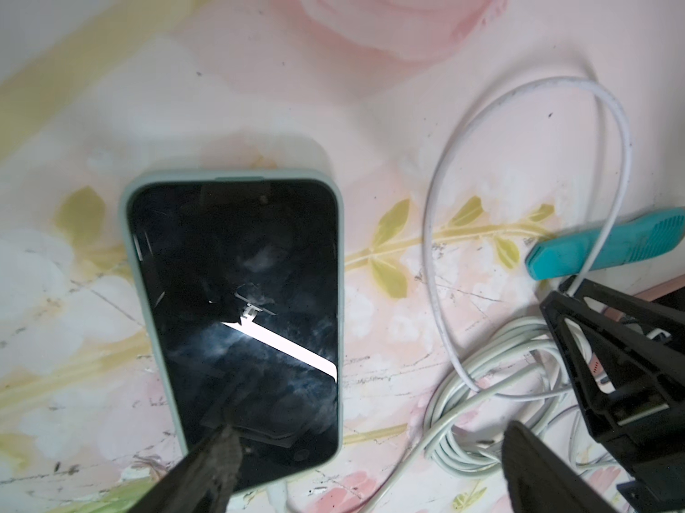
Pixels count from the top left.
**Question:** Need to align with the phone near (233, 239): what's my horizontal and vertical correction (centimetres)? Positive means left and down.
**Answer:** (5, -5)

**Question:** Along the approach direction, how far must the gripper still advance to reach the phone near (233, 239) (centimetres)?
**Answer:** 4

